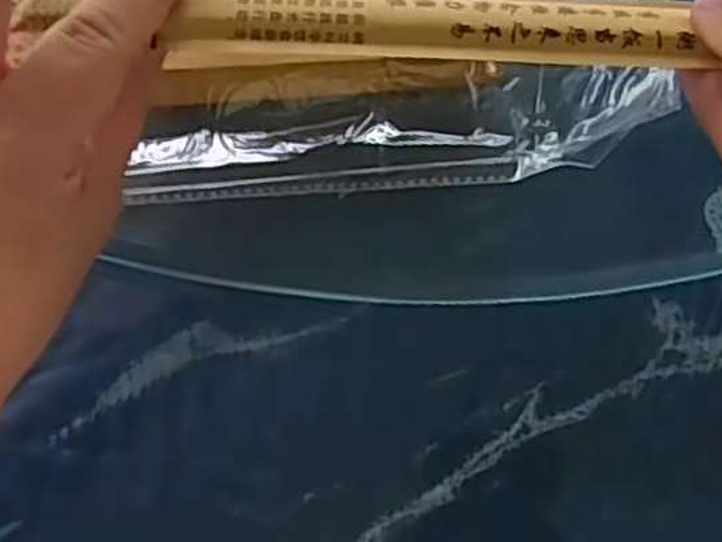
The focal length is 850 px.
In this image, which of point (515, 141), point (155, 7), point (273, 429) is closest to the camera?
point (155, 7)

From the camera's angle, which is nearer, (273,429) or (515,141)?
(515,141)

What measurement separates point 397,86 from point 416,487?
0.489ft

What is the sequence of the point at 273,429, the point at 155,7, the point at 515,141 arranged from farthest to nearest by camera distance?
1. the point at 273,429
2. the point at 515,141
3. the point at 155,7

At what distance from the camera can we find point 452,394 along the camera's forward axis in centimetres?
32.8

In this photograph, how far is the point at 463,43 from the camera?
25.3 centimetres

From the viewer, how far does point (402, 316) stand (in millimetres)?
335

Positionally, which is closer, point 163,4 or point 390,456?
point 163,4

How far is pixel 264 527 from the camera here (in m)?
0.326

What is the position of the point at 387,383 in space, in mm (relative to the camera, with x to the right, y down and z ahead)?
(11, 43, 332)

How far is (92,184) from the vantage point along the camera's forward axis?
24.9 cm

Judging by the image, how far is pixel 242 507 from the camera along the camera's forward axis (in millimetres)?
329

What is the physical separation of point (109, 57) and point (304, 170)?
0.289 feet

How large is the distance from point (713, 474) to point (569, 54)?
0.169 meters

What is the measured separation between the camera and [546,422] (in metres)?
0.321

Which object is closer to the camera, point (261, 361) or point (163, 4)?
point (163, 4)

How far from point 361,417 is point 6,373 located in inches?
4.95

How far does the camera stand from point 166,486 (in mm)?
333

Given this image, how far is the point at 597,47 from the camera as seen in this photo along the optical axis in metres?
0.254

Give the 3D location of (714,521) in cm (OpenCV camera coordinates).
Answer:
(13.1, 9.3, 30.9)

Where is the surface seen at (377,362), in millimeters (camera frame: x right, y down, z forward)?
(7, 35, 334)

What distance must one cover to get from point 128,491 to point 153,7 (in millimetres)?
184

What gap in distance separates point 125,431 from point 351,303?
97mm
